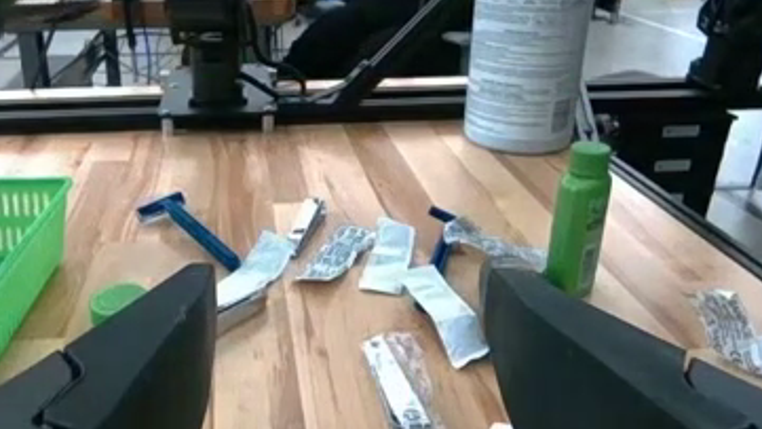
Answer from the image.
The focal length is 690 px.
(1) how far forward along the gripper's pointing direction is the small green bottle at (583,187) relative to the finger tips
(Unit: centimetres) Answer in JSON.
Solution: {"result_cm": 28.0}
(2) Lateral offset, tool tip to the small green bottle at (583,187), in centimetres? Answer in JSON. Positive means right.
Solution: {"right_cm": 15.6}
